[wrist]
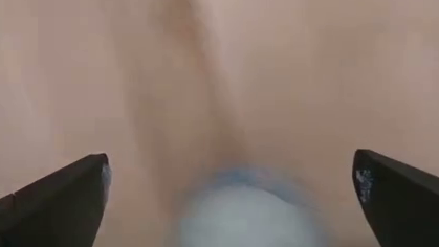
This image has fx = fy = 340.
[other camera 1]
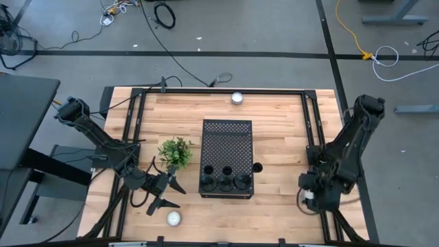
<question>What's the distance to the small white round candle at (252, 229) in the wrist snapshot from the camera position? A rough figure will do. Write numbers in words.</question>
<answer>One hundred seventy-one millimetres.</answer>
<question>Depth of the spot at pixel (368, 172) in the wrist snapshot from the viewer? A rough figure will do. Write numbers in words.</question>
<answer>One hundred one millimetres.</answer>
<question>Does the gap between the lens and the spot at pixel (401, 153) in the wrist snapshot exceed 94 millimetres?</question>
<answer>Yes.</answer>
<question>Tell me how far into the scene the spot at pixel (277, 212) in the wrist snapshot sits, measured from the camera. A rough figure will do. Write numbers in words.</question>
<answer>One hundred sixty-eight millimetres.</answer>
